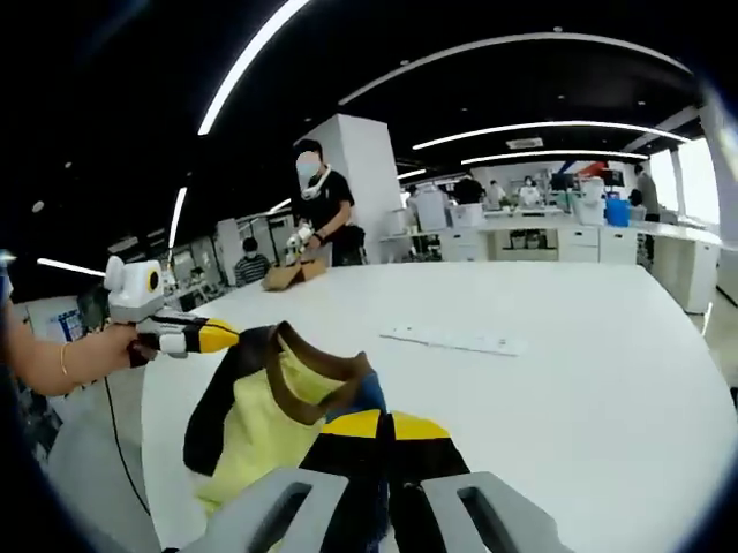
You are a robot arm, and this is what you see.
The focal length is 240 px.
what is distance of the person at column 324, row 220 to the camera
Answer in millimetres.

Somewhere near 1581 millimetres.

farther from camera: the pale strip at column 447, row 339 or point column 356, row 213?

point column 356, row 213

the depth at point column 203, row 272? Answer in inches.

Estimated at 190.0 inches.

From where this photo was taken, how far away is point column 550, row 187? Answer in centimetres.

I'd estimate 407.7 centimetres.

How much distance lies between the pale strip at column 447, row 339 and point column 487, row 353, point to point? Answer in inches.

The distance is about 3.5 inches.

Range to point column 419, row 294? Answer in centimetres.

I'd estimate 72.6 centimetres.

